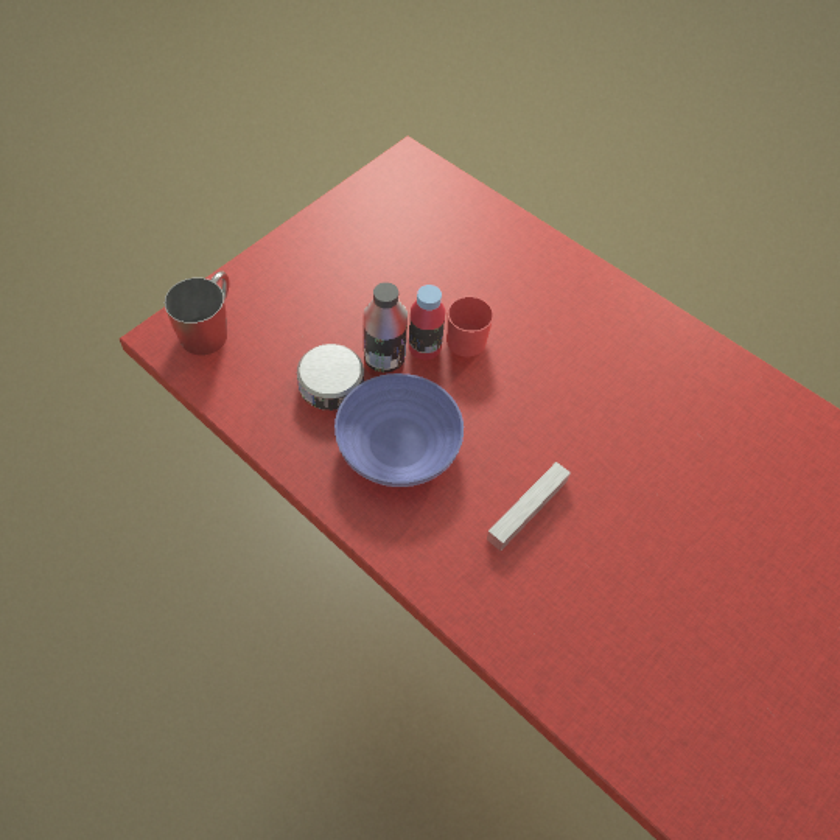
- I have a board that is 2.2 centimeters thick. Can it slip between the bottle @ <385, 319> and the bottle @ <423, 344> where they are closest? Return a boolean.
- false
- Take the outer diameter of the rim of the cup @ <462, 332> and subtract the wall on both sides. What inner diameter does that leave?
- 5.6 centimeters
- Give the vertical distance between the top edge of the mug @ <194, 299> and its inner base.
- 7.1 centimeters
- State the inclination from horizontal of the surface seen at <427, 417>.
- 24 degrees
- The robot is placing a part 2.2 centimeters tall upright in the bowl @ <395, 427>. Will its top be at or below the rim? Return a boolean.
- true
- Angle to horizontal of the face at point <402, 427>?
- 1 degree
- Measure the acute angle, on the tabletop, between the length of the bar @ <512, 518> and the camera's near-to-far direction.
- 38 degrees
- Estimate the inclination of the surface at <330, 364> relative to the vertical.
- 90 degrees
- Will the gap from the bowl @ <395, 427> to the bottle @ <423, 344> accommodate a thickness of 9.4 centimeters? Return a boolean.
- false
